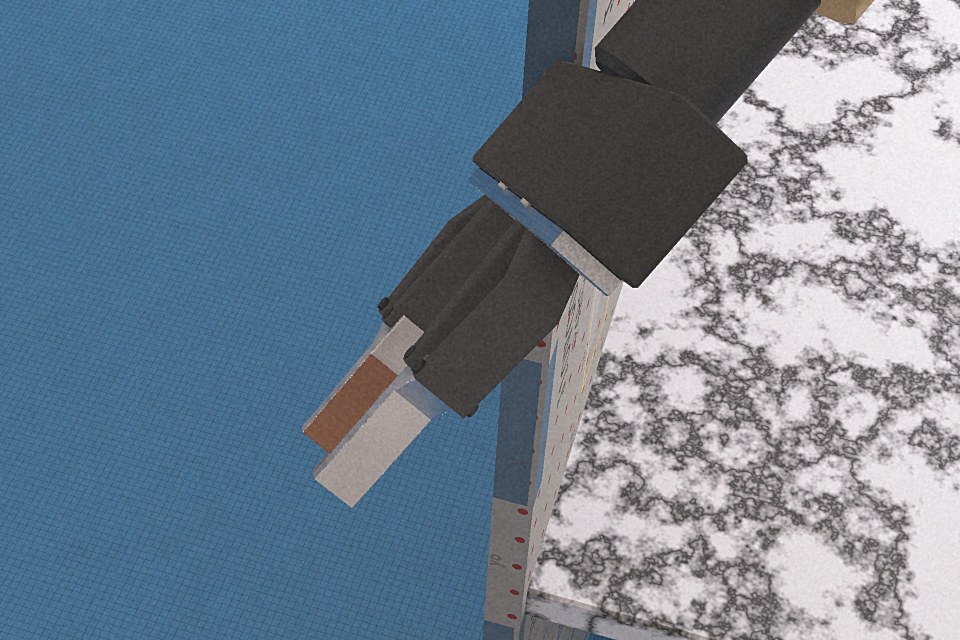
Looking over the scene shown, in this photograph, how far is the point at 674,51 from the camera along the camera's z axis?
1.480 feet

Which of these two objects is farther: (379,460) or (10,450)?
(10,450)

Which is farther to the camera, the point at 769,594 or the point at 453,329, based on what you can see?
the point at 769,594

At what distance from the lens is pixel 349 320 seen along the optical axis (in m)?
2.08

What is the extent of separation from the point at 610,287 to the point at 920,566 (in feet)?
1.67

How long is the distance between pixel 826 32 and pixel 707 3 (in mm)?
711

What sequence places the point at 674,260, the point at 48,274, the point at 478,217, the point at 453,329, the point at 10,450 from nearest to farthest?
the point at 453,329 < the point at 478,217 < the point at 674,260 < the point at 10,450 < the point at 48,274

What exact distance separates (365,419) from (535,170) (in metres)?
0.09

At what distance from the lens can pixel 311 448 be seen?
195.5 centimetres

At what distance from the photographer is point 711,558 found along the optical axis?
0.86 metres

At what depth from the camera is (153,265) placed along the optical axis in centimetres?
212.9

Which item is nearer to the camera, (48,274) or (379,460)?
(379,460)

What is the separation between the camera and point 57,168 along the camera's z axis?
7.325 ft

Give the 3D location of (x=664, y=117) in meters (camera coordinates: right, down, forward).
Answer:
(0.047, -0.051, 0.403)

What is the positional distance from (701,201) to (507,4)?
6.965 ft

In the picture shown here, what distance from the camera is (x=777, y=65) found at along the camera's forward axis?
110.5cm

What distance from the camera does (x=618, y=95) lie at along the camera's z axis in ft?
1.46

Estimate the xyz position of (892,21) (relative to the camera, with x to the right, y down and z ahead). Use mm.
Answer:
(295, -213, 1138)

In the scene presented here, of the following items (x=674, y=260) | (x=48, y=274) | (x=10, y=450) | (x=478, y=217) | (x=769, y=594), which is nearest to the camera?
(x=478, y=217)

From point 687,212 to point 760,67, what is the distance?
7.8 cm

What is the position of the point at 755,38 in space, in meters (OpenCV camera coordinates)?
(0.079, -0.080, 0.454)

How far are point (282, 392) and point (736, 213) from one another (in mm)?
1083

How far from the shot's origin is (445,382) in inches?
17.07
